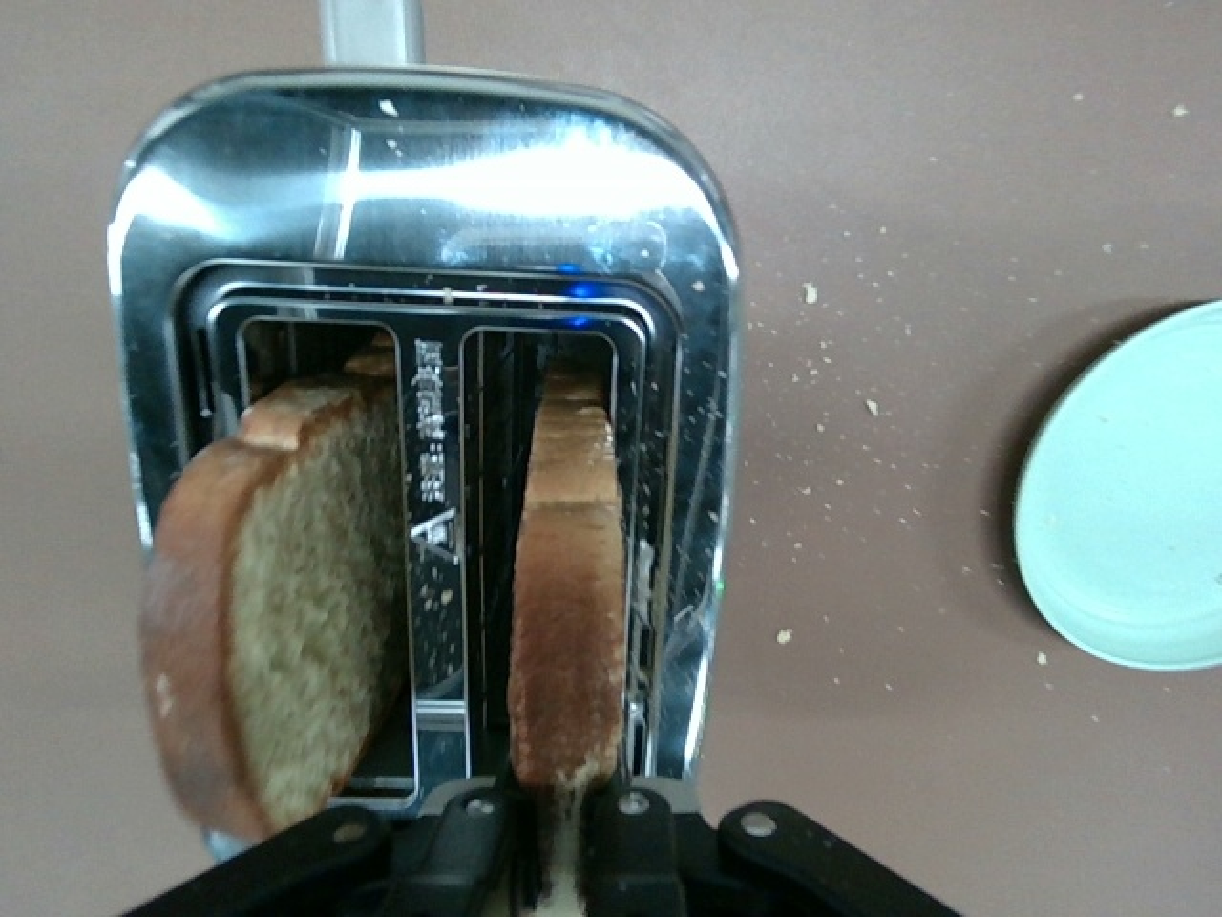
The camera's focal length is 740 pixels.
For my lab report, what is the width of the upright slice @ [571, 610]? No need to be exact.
17mm
